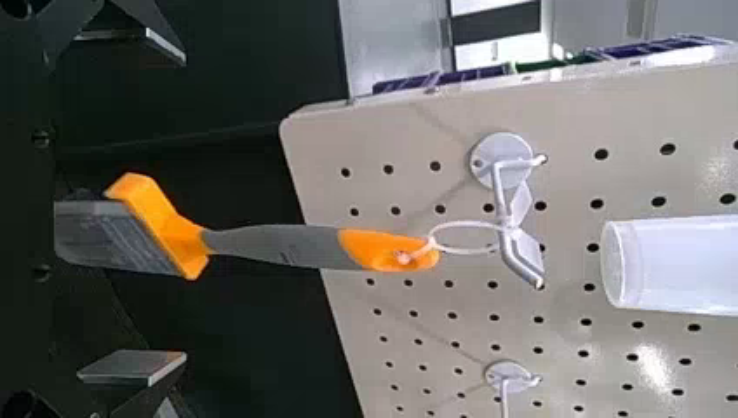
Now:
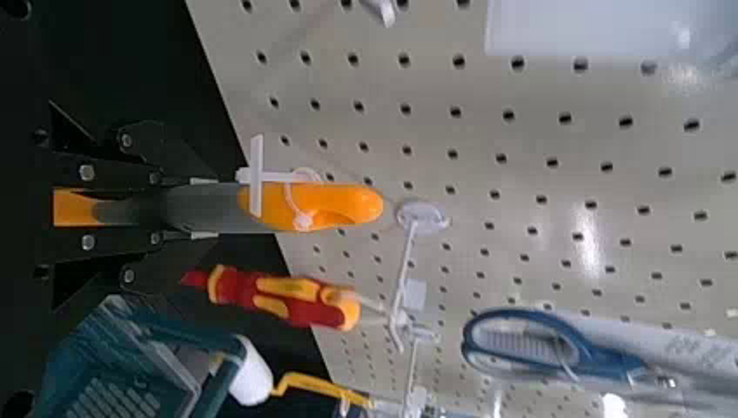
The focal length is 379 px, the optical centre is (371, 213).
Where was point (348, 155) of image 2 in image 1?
[437, 322]
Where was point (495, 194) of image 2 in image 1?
[584, 353]
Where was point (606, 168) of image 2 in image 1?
[694, 327]
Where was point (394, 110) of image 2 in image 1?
[481, 285]
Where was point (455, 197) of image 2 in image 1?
[543, 357]
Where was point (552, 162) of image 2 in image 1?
[638, 324]
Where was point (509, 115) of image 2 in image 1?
[589, 286]
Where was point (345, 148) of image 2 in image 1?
[434, 317]
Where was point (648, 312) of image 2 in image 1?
out of view
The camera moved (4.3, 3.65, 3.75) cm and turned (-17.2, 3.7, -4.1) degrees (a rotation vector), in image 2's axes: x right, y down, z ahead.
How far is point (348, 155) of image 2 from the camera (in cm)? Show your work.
Same point in image 1: (437, 322)
Lens distortion: small
Corrected for the turn = (437, 322) rotated by (17.2, -3.7, 4.1) degrees = (406, 208)
Disparity in x = 406 - 348 = 58 px
Pixels from centre = 406 - 371 = 35 px
Depth = (focal length * move right - pixels from centre * move ahead) / disparity = (379 * 4.3 - 35 * 3.75) / 58 = (1629.7 - 131.25) / 58 = 1498.45 / 58 = 25.8 cm
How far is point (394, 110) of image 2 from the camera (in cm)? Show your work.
Same point in image 1: (481, 285)
Lens distortion: small
Corrected for the turn = (481, 285) rotated by (17.2, -3.7, 4.1) degrees = (452, 177)
Disparity in y = 177 - 110 = 67 px
Pixels from centre = 177 - 213 = -36 px
Depth = (focal length * move down - pixels from centre * move ahead) / disparity = (379 * 3.65 - (-36) * 3.75) / 67 = (1383.35 - (-135)) / 67 = 1518.35 / 67 = 22.7 cm
